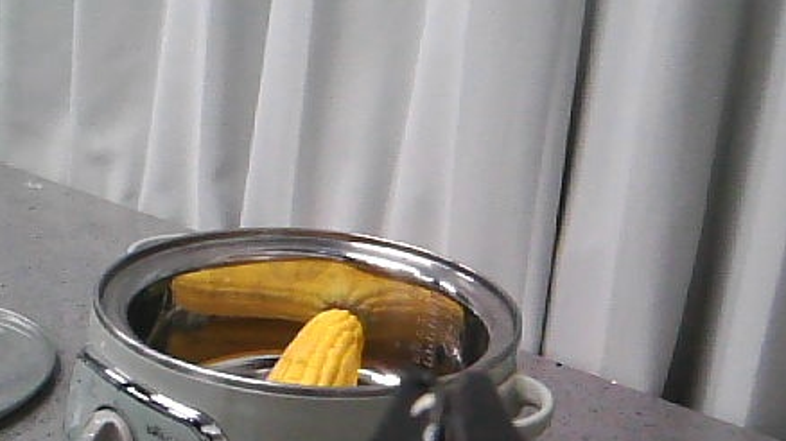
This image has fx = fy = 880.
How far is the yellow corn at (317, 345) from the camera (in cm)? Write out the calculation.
True size: about 4.2 cm
Endpoints: (289, 343), (361, 350)
Size in pixels = sqrt((361 - 289)^2 + (350 - 343)^2) = 72 px
Depth = focal length * true size / size in pixels = 880 * 4.2 / 72 = 51.3 cm
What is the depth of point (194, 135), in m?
0.993
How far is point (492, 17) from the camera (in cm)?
75.0
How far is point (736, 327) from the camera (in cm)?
71.4
